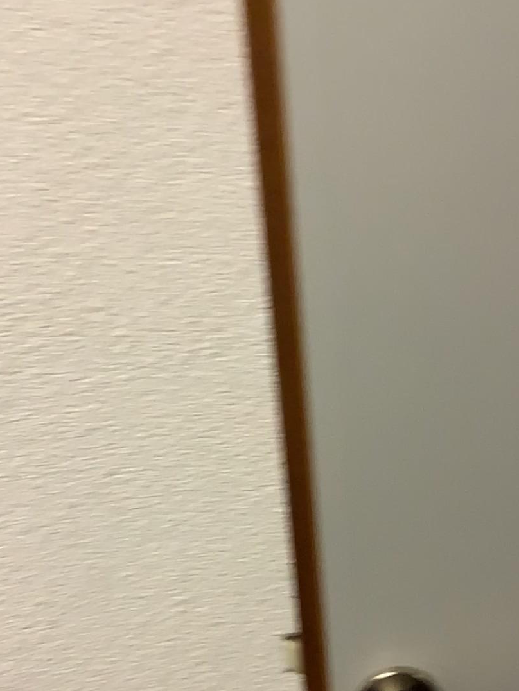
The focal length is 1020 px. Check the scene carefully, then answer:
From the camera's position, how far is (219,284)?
834mm

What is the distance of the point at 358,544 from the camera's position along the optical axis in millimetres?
615

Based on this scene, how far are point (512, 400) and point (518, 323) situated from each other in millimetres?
46

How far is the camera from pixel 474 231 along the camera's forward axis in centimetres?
54

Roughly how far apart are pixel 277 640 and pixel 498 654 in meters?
0.38

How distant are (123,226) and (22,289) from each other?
0.09 metres

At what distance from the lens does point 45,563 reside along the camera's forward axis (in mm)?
914

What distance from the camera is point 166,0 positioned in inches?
29.6

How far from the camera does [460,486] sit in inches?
23.4

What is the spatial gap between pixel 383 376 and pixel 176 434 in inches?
13.3

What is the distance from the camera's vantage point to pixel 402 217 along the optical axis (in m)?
0.54

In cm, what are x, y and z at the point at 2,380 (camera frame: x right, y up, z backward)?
(-21, -3, -84)

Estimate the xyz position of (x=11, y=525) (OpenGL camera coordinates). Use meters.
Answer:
(-0.22, -0.16, -0.90)

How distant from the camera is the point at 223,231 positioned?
2.69 ft

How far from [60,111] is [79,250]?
11 centimetres

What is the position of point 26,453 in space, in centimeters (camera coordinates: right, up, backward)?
(-20, -9, -87)

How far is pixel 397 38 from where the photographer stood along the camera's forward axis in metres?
0.51
